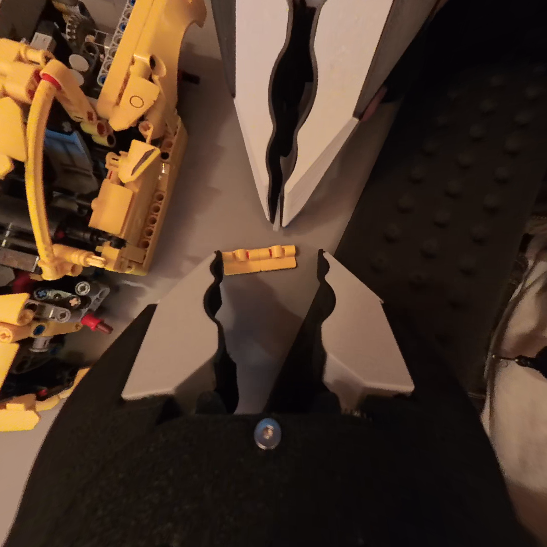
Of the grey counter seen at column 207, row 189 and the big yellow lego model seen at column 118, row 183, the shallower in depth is the big yellow lego model.
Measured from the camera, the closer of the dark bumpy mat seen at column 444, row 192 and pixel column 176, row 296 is pixel column 176, row 296.
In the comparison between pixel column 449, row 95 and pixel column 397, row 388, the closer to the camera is pixel column 397, row 388.
